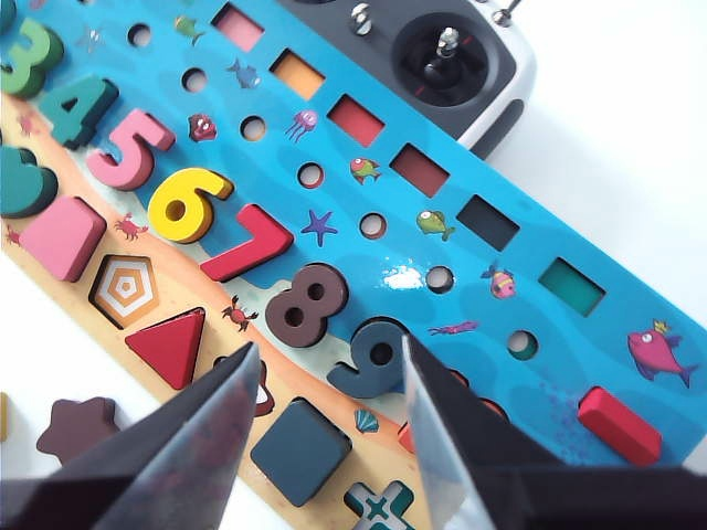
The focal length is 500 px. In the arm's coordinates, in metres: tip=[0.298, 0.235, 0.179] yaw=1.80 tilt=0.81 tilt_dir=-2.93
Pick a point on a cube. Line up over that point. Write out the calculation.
Cube: pixel (301, 451)
Spot straight below the gripper: (323, 395)
Offset right in the picture ≈ -0.008 m
Offset up in the picture ≈ -0.024 m
Picture right, in the arm's axes = (cos(yaw), sin(yaw)) = (cos(1.80), sin(1.80)) = (-0.227, 0.974)
Picture up, in the arm's axes = (-sin(yaw), cos(yaw)) = (-0.974, -0.227)
Move = offset right × picture right + offset up × picture up = -0.008 × (-0.227, 0.974) + (-0.024) × (-0.974, -0.227) = (0.025, -0.002) m
Target = tip + move = (0.298, 0.235) + (0.025, -0.002) = (0.323, 0.233) m
Length of the move = √(0.025² + (-0.002)²) = 0.025 m
Already lined up (within 0.02 m)? 0.025 ≥ 0.02, so no
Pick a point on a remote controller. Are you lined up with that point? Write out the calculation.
Remote controller: pixel (442, 61)
Spot straight below the gripper: (323, 395)
Offset right in the picture ≈ 0.046 m
Offset up in the picture ≈ 0.166 m
Picture right, in the arm's axes = (cos(yaw), sin(yaw)) = (cos(1.80), sin(1.80)) = (-0.227, 0.974)
Picture up, in the arm's axes = (-sin(yaw), cos(yaw)) = (-0.974, -0.227)
Move = offset right × picture right + offset up × picture up = 0.046 × (-0.227, 0.974) + 0.166 × (-0.974, -0.227) = (-0.172, 0.007) m
Target = tip + move = (0.298, 0.235) + (-0.172, 0.007) = (0.126, 0.242) m
Length of the move = √((-0.172)² + 0.007²) = 0.172 m
Lined up (within 0.02 m)? 0.172 ≥ 0.02, so no
